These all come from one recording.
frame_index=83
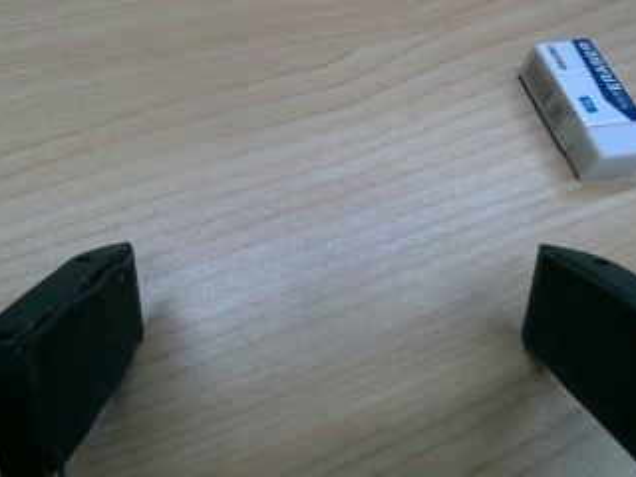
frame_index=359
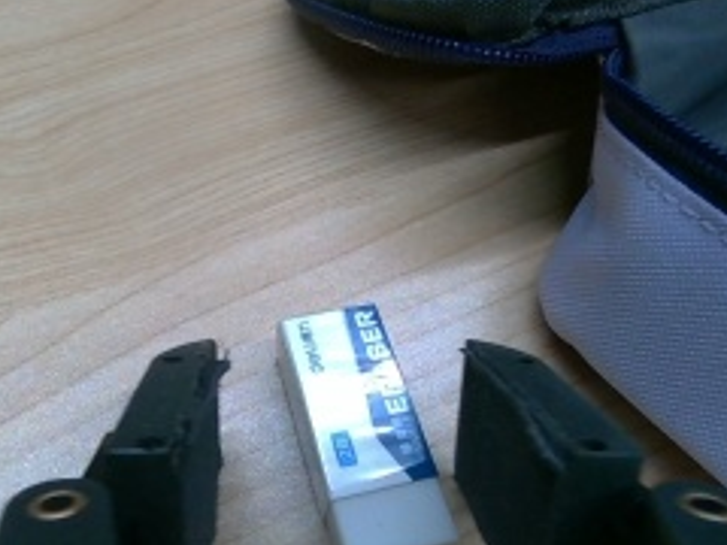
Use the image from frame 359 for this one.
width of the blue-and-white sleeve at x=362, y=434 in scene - 0.7 in
